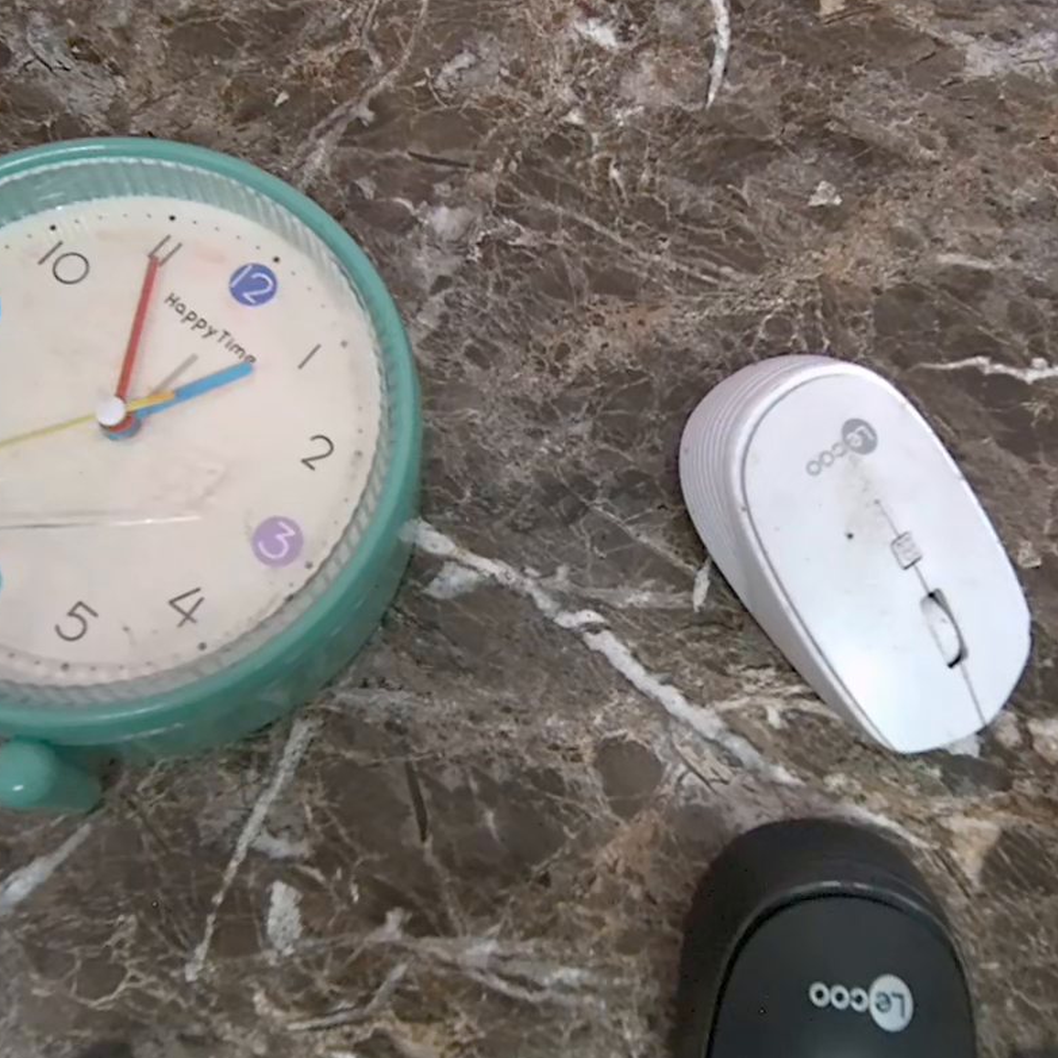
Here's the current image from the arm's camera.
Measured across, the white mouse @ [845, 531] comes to 59 mm.
